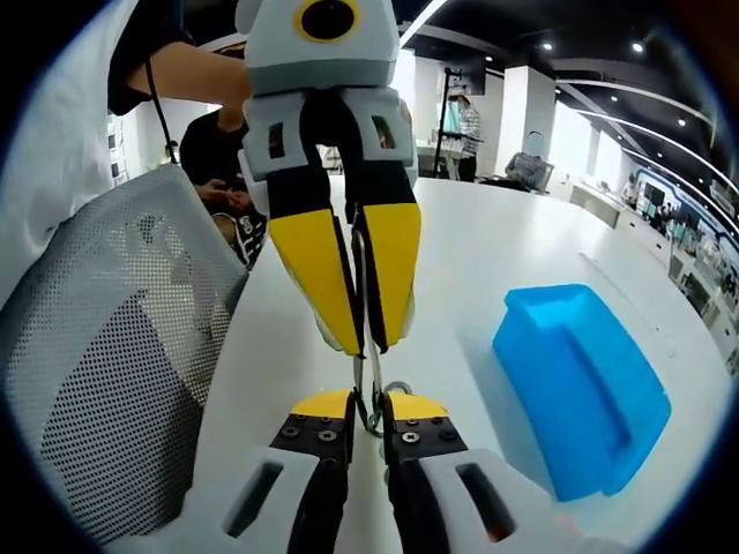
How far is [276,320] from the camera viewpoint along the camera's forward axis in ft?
0.66

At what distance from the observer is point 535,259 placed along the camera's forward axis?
0.32 metres

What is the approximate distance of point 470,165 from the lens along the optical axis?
2.18m

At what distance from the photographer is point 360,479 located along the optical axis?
103mm

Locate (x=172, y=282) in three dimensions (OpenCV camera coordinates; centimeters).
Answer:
(-17.8, 0.0, 16.6)

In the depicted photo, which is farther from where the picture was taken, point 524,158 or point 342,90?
point 524,158

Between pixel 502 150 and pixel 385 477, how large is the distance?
15.597 ft

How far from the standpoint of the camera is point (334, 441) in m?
0.07

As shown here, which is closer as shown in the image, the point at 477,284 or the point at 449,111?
the point at 477,284

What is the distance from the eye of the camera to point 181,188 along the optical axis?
0.18 metres

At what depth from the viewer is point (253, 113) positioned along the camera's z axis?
8.5 cm

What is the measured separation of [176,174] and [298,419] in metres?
0.25

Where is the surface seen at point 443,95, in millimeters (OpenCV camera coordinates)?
(556, -1429, 1399)

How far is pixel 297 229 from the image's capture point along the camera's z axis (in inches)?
2.82

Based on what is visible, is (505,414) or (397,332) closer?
(397,332)

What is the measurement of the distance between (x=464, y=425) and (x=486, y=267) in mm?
211

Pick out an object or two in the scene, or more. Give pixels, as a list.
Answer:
- washer (398, 389)
- thin metal tweezers (375, 365)

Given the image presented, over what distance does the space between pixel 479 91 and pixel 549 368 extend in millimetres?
1920
